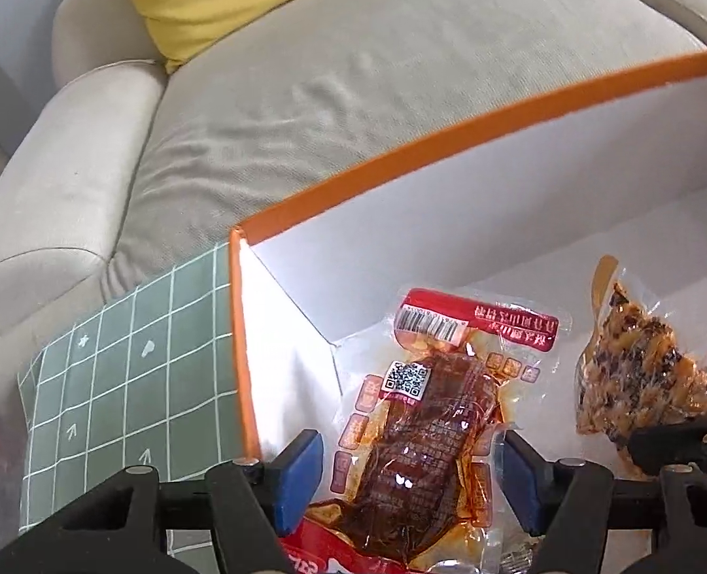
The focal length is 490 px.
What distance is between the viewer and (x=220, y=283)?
38.4 cm

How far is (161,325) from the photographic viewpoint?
38.5 cm

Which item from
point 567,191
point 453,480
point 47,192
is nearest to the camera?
point 453,480

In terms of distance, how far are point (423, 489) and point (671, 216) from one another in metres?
0.25

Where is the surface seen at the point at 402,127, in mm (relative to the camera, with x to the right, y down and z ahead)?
(42, -147, 431)

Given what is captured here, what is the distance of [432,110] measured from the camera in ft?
1.41

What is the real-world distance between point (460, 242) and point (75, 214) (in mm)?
505

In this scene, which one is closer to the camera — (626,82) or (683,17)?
(626,82)

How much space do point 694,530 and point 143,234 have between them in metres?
0.54

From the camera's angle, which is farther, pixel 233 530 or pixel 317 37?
pixel 317 37

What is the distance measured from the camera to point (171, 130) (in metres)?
0.61

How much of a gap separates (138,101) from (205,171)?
40.5 centimetres

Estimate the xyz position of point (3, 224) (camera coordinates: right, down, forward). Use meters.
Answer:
(-0.482, -0.095, 0.539)

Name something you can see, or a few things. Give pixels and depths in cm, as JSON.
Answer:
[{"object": "orange-rimmed white box", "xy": [477, 131], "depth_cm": 21.0}, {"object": "green cloth", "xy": [137, 361], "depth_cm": 37.4}, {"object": "cream sofa", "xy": [345, 72], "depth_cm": 50.3}]

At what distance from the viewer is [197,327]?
366 mm

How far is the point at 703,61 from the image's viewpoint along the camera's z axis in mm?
189

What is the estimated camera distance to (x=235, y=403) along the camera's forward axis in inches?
12.18

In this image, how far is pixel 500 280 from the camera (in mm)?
283
